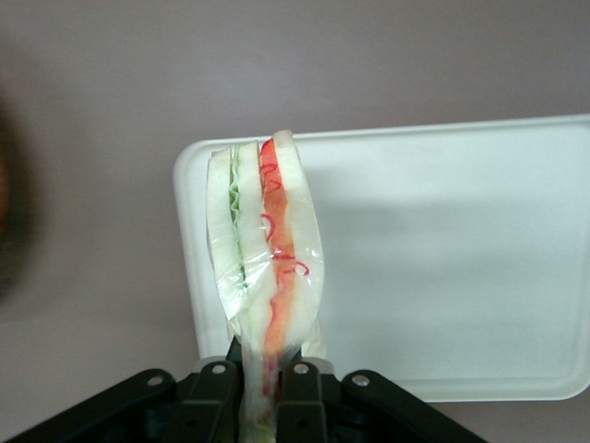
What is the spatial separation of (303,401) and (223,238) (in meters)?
0.085

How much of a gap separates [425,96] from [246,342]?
0.260m

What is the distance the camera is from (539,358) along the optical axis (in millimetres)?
349

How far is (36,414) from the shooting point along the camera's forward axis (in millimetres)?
405

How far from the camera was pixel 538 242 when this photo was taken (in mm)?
323

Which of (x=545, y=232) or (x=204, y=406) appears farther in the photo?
(x=545, y=232)

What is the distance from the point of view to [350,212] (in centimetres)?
32.8

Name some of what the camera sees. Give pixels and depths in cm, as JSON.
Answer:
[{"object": "sandwich", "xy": [265, 268], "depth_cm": 15.1}]

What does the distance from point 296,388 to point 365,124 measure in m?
0.252

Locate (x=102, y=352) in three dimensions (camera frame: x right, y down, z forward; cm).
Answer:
(-20.8, 13.4, 38.0)

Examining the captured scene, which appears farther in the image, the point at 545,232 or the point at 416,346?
the point at 416,346

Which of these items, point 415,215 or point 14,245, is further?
point 14,245

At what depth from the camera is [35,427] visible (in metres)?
0.090

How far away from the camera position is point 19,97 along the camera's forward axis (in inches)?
12.66

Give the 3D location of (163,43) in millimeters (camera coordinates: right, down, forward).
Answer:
(-115, -156, 304)

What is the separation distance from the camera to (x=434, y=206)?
0.321m

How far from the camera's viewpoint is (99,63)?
0.311m

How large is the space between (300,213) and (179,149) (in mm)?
206
